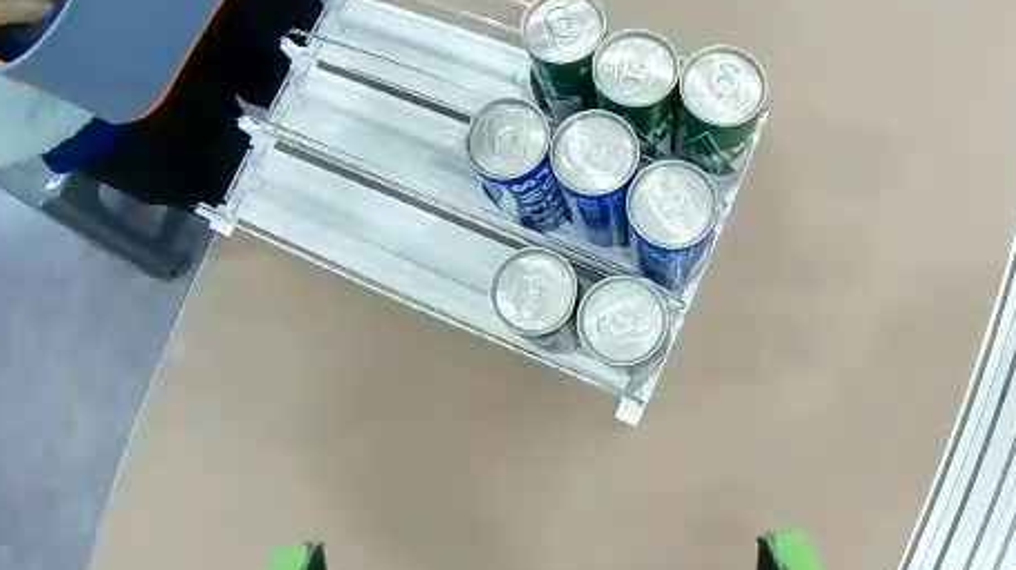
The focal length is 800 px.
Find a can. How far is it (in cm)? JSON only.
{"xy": [671, 205], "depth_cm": 44.1}
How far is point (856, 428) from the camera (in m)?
0.544
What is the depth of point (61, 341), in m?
1.644
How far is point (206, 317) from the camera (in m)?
0.621
